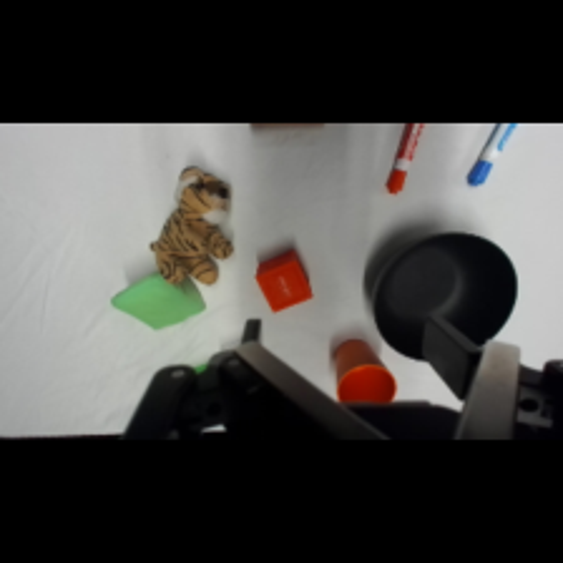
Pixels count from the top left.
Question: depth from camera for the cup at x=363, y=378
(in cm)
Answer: around 45.5 centimeters

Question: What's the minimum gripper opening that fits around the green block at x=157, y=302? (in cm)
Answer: around 9.2 centimeters

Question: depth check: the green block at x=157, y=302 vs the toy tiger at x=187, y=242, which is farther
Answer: the green block

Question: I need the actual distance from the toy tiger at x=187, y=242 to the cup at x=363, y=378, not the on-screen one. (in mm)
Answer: around 316 millimeters

